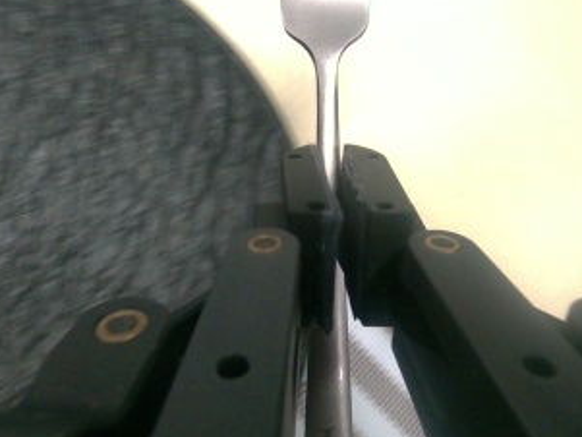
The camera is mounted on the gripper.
depth of pixel 466,306
I need it in mm.
Answer: Approximately 63 millimetres.
Say the depth of pixel 320,352. I need it in mm.
Answer: Approximately 94 millimetres.
what's the real distance the metal fork at 329,97 to pixel 171,244
I need it in mm.
Answer: Approximately 68 millimetres.
Distance of the metal fork at 329,97 from the lens in mm?
Answer: Approximately 128 millimetres.
How much distance separates the camera from pixel 122,256 in mm?
Answer: Approximately 133 millimetres.
Distance, pixel 78,126 to pixel 466,306 in mm?
Answer: Approximately 126 millimetres.
In this picture, how far from the camera is pixel 196,192 in mm?
Answer: Approximately 136 millimetres.
